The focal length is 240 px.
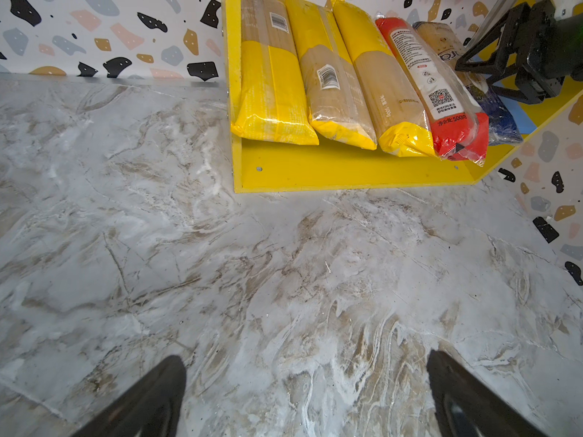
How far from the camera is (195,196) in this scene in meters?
0.391

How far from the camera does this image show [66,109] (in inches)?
16.96

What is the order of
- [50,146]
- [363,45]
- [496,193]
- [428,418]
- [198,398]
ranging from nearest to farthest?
[198,398] < [428,418] < [363,45] < [50,146] < [496,193]

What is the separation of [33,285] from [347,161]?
0.467 m

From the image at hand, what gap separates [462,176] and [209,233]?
1.695ft

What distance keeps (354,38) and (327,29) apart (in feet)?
0.132

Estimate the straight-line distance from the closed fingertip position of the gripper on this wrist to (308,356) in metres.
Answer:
0.239

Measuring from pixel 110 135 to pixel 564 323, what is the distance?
0.815 metres

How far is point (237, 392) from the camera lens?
0.904 feet

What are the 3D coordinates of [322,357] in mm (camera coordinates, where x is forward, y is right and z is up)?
(306, 41, -166)

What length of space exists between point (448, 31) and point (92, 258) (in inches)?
25.04

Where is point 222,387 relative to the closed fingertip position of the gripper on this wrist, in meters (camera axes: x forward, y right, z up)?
(0.184, -0.082, -0.123)

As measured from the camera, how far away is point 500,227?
46.9 centimetres

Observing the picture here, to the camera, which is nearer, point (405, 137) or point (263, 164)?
point (405, 137)

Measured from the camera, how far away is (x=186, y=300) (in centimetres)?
31.6

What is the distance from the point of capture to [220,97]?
1.681 feet

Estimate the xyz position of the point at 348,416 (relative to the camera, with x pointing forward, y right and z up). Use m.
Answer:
(0.279, 0.069, -0.220)

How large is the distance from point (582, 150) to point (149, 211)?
2.637 ft

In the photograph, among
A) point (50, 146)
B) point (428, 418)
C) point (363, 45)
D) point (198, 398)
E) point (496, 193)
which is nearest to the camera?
point (198, 398)

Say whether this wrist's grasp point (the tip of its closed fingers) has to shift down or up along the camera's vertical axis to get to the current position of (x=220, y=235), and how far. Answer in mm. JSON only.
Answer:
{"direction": "up", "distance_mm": 31}

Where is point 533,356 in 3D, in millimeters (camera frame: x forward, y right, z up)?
(349, 379, -200)

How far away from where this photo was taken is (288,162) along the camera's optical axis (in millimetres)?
441

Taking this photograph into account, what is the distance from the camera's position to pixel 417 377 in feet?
1.018

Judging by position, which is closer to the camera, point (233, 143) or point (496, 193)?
point (233, 143)

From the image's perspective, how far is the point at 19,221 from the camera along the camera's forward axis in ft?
1.095

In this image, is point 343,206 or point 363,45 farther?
point 343,206

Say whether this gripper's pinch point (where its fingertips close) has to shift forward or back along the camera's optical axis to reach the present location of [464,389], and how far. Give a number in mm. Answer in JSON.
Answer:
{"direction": "back", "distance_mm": 24}
